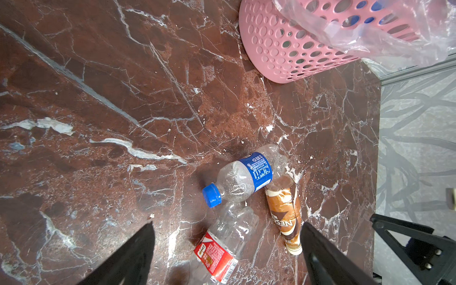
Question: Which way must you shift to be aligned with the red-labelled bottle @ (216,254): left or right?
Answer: Left, that's it.

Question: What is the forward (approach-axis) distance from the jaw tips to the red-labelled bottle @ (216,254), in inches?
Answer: Around 2.8 inches to go.

